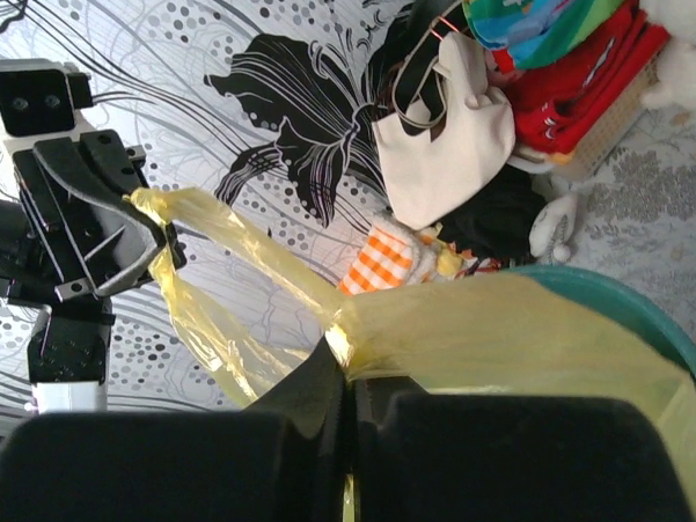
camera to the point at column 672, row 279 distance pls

roughly 50.6 centimetres

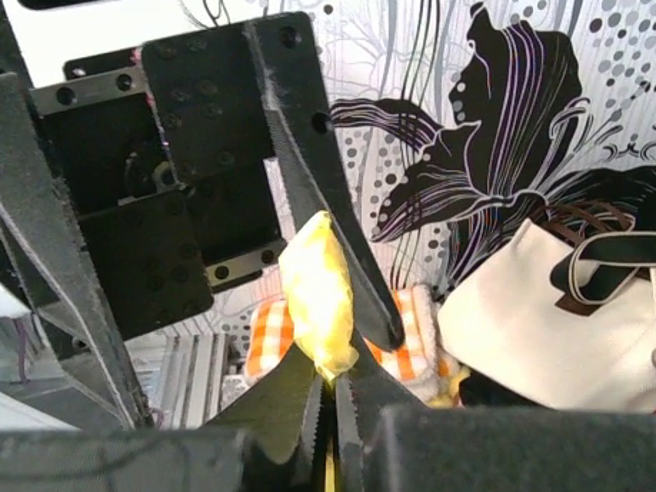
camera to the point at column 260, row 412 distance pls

roughly 8.3 centimetres

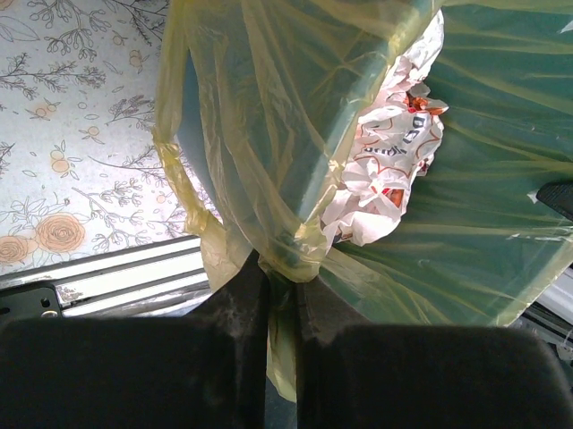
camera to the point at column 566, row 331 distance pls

roughly 52.6 centimetres

